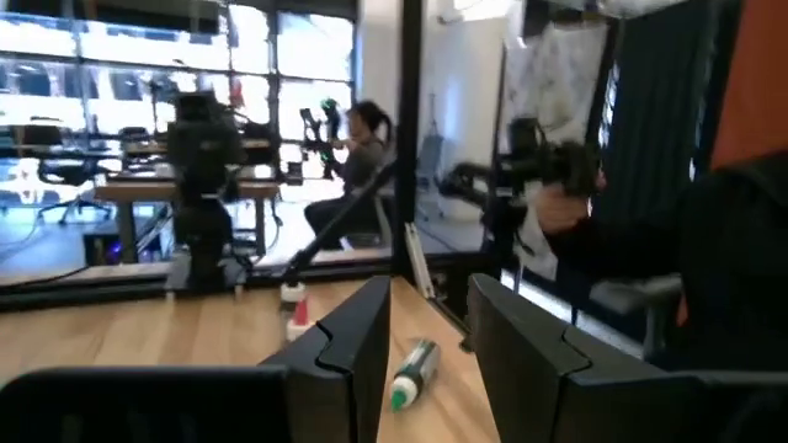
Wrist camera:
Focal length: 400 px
On the wrist cam picture, the placed bottle located at <414, 374> is away from where the fingers aim, vertically, by 24.4 cm down.
For the fingertips to be even with the placed bottle located at <414, 374>, the arm must advance 25.4 cm.
